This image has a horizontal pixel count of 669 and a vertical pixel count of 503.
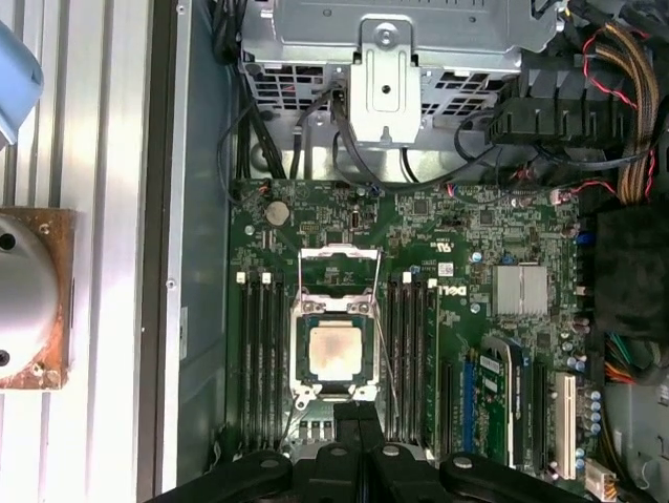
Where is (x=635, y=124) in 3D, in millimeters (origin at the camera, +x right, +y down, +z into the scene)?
(207, -87, 285)

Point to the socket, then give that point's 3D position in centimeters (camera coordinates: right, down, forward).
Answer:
(301,314), at (-2.8, 5.3, 35.0)

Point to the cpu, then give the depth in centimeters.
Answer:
[337,350], 34.4 centimeters

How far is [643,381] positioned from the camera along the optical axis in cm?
31.4

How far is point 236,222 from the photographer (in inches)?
13.90

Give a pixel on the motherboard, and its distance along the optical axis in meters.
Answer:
(491, 231), 0.363 meters

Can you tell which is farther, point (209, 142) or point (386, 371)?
point (386, 371)

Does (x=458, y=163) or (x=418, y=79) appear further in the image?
(x=458, y=163)

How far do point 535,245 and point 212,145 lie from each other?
0.281 meters

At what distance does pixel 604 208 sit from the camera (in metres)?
0.340

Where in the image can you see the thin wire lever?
(383, 335)

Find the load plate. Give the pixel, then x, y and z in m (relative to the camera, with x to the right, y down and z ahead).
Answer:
[337,268], at (0.002, 0.014, 0.355)

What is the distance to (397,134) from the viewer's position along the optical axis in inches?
11.05

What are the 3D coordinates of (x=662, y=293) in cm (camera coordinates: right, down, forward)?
(21.7, 2.8, 27.4)

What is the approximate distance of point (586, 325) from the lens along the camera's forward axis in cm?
35.2

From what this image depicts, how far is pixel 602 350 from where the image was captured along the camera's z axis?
34.1 cm

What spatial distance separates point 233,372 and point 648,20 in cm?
38.8

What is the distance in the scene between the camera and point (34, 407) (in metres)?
0.360

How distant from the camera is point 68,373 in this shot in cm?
36.2

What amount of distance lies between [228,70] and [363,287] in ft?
0.701

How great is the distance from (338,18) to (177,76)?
0.131 metres

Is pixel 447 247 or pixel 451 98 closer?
pixel 451 98
